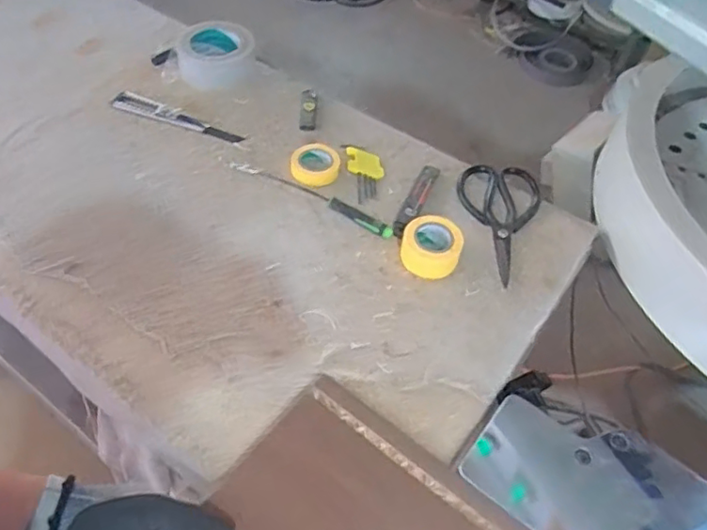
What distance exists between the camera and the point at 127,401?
59.3 cm

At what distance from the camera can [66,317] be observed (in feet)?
2.097

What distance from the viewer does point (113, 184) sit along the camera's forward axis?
2.503 ft

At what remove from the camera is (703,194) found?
2.656ft

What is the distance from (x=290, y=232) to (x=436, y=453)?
30.8 cm

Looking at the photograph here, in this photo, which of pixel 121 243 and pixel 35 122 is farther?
pixel 35 122

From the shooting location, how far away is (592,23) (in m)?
2.410

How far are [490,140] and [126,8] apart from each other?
1503 millimetres

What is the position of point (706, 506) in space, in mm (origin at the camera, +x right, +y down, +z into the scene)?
(291, 200, 529)

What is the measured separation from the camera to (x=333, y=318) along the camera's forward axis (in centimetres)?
65.5

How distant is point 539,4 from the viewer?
245.9 centimetres

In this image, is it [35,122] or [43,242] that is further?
[35,122]

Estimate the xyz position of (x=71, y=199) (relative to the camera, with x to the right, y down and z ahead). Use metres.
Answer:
(-0.349, -0.081, 0.742)

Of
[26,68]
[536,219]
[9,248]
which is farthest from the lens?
[26,68]

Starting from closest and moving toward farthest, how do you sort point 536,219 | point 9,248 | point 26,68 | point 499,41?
point 9,248
point 536,219
point 26,68
point 499,41

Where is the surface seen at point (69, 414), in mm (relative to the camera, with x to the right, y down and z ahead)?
(-584, 308, 1228)

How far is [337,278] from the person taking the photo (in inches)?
27.23

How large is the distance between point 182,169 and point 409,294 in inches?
13.36

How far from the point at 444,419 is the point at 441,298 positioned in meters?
0.144

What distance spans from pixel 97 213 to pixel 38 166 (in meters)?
0.117

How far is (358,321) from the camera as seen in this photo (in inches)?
25.74

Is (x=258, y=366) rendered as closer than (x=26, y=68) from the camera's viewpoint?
Yes

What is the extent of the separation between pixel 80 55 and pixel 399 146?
534 mm
